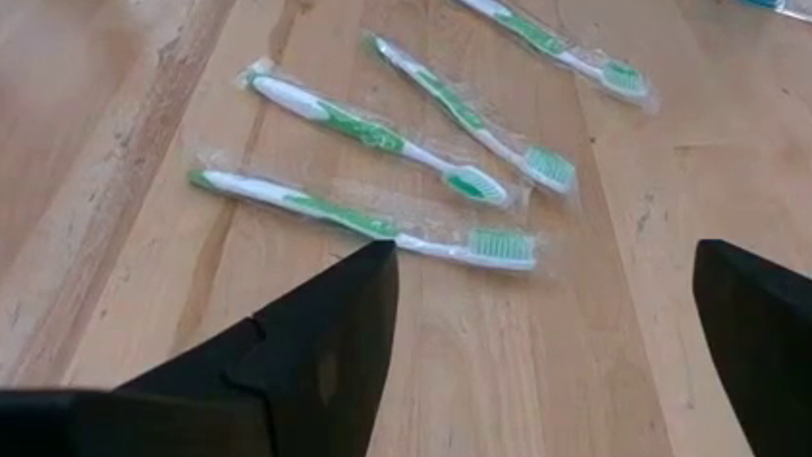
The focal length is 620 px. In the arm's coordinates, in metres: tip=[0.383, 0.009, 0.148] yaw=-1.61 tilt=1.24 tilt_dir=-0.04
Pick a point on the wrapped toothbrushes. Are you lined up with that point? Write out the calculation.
Wrapped toothbrushes: pixel (452, 101)
Going straight down, the gripper lands: below the picture
Offset right in the picture ≈ -0.031 m
Offset up in the picture ≈ 0.226 m
Picture right, in the arm's axes = (cos(yaw), sin(yaw)) = (cos(-1.61), sin(-1.61)) = (-0.039, -0.999)
Picture up, in the arm's axes = (-sin(yaw), cos(yaw)) = (0.999, -0.039)
Move = offset right × picture right + offset up × picture up = -0.031 × (-0.039, -0.999) + 0.226 × (0.999, -0.039) = (0.227, 0.022) m
Goal = tip + move = (0.383, 0.009) + (0.227, 0.022) = (0.610, 0.031) m
Distance to move = √(0.227² + 0.022²) = 0.228 m
Lined up (within 0.02 m)? 0.228 ≥ 0.02, so no
